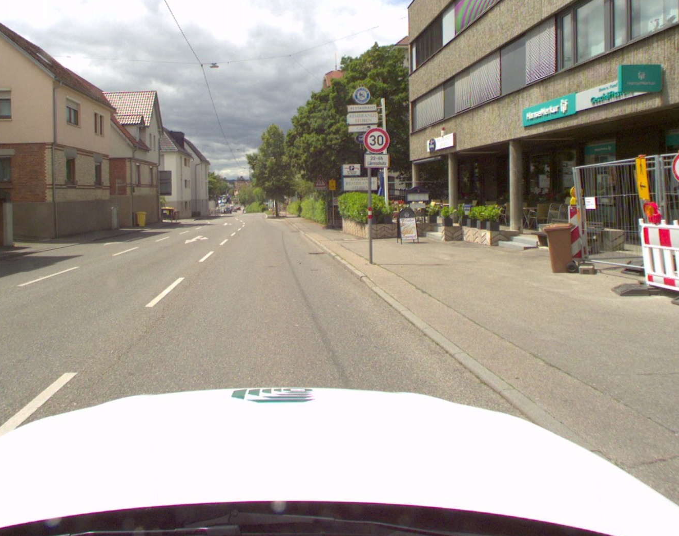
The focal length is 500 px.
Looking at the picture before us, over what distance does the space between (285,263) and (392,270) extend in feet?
10.4

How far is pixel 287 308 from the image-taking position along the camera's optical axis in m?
7.57

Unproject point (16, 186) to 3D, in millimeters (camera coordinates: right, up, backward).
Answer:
(-15104, 3638, -20930)

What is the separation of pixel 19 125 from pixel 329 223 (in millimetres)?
18313

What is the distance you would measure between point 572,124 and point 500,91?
170 inches

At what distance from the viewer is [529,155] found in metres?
19.7

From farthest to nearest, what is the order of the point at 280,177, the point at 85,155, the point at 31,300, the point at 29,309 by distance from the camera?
the point at 280,177 > the point at 85,155 > the point at 31,300 > the point at 29,309

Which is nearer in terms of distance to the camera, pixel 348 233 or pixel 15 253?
pixel 15 253

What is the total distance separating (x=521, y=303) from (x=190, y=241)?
15.7 meters

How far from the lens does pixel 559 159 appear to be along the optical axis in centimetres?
2187

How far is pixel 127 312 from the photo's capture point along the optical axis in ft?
22.6

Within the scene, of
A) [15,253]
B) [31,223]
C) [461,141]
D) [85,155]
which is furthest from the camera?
[85,155]

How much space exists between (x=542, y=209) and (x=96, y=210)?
22.8 m

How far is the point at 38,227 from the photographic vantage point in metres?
21.3

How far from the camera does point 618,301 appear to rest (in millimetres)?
7876

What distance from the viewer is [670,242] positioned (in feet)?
25.8

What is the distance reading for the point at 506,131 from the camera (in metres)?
16.1

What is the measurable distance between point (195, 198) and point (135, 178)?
37879 mm

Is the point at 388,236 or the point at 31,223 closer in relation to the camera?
the point at 388,236

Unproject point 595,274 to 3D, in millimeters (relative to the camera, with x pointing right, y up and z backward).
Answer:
(4582, -39, -10034)

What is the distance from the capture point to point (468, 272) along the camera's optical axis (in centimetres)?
1051

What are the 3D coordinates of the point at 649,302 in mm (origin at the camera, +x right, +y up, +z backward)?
(4174, -410, -7711)

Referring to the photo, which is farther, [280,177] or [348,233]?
[280,177]
